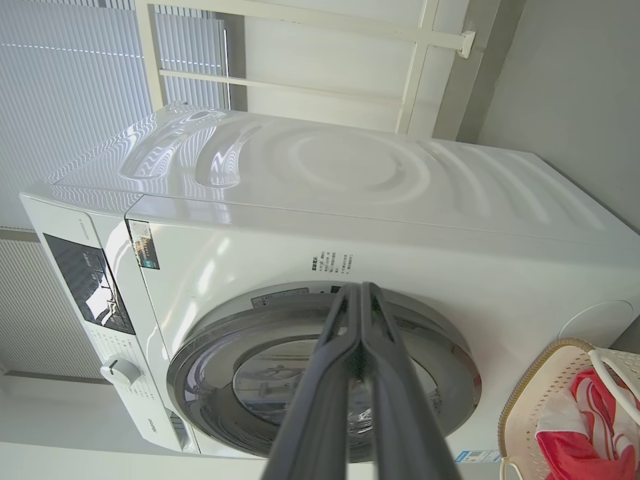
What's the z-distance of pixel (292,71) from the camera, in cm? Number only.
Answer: 125.6
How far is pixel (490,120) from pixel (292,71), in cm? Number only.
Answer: 71.9
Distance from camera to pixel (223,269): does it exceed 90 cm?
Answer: No
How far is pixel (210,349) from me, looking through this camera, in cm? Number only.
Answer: 43.2
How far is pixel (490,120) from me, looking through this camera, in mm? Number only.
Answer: 1039
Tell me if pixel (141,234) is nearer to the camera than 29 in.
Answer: Yes
